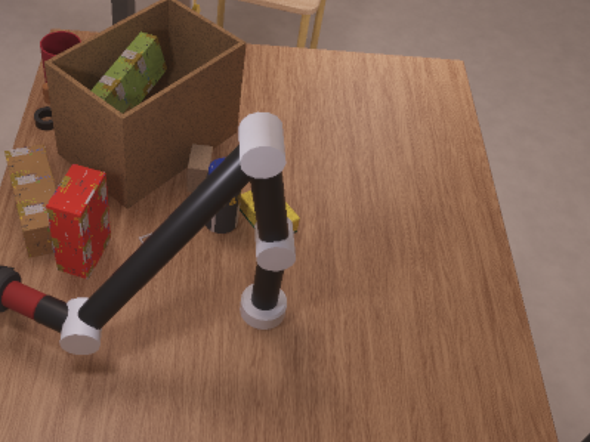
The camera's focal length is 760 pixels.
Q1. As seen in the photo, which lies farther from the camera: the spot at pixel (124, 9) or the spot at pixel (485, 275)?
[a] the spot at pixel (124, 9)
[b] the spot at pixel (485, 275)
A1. [a]

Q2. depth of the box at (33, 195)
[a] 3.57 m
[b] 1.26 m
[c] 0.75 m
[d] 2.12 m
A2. [b]

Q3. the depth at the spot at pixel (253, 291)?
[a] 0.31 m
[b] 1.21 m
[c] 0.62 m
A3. [b]

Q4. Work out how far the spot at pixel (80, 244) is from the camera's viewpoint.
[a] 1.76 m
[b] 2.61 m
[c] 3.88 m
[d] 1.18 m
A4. [d]

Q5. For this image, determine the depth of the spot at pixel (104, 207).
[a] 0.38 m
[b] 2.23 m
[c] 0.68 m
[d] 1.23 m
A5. [d]

